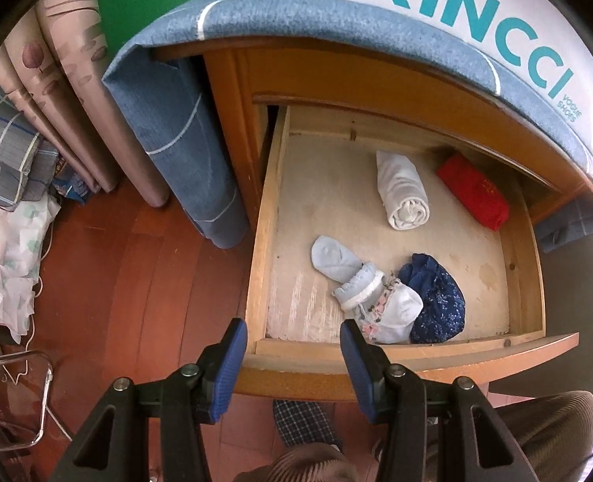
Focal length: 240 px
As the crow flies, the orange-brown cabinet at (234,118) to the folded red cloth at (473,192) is 0.31 m.
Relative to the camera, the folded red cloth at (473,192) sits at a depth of 0.26 m.
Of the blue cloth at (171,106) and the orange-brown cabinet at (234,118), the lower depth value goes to the blue cloth.
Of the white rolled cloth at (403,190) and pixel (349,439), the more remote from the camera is pixel (349,439).
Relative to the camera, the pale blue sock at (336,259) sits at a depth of 0.25 m.
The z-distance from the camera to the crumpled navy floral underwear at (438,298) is 0.20 m.
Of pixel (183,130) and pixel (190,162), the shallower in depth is pixel (183,130).
